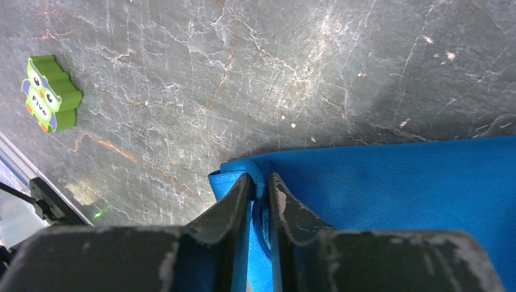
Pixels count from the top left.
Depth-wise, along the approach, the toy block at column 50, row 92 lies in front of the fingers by 106 mm.
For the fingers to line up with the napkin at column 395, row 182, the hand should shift 65 mm right.
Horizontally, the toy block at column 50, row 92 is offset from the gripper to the left.
